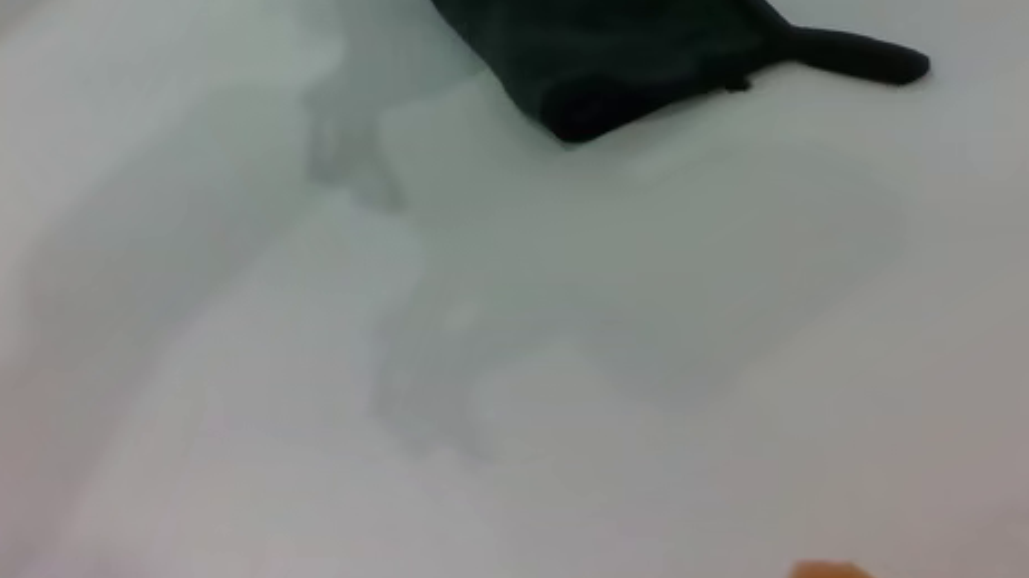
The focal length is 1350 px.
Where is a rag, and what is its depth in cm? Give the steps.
Pixel: (606, 16)
Endpoints: (437, 7), (908, 83)
Span in the image = √((908 - 437)² + (83 - 7)²) = 477 px
True span ≈ 15.9 cm
Depth = focal length · true span / span in the image = 1350 · 15.9 / 477 = 45.0 cm
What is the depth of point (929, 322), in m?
0.357
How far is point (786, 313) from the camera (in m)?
0.366
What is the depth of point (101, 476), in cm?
36.1
